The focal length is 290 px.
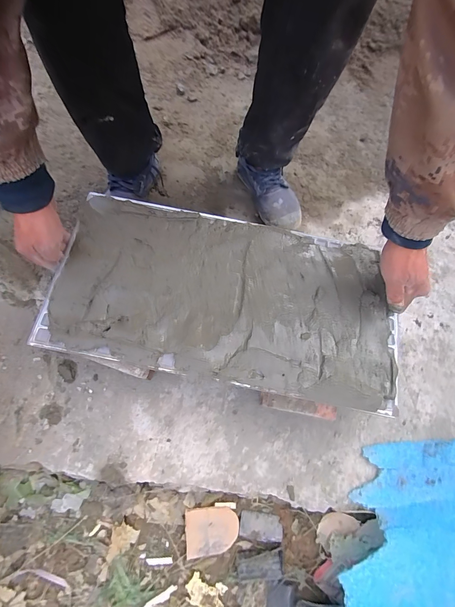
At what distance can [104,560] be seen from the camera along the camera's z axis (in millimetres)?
518

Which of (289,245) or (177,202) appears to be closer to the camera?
(289,245)

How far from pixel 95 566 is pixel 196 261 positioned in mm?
575

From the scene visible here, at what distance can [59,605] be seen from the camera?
0.496m

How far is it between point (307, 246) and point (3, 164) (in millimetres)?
458

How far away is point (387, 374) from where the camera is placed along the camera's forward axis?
1.530 ft

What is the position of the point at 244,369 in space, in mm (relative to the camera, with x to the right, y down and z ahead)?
(27, 104, 457)

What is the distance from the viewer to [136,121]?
53.6cm

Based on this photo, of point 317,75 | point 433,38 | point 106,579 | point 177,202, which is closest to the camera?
point 433,38

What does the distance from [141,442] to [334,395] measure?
0.367 metres

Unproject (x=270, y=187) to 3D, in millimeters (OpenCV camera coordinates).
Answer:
(102, -270, 675)

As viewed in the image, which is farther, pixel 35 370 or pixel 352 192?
pixel 352 192

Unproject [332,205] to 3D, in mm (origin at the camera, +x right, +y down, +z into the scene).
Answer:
(273, -255, 749)

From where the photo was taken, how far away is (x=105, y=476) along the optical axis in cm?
52.5

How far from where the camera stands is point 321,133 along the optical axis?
84.7 cm

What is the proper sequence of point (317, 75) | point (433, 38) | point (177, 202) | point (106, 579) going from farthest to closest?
point (177, 202)
point (106, 579)
point (317, 75)
point (433, 38)

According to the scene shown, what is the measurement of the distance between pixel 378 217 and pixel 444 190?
1.446 feet

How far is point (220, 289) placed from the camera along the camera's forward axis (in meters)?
0.504

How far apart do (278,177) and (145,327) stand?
1.530 feet

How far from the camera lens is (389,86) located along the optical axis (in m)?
0.914

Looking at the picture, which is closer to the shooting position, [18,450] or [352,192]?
[18,450]

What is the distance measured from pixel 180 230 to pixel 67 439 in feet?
1.454

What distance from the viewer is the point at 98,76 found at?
0.469 m
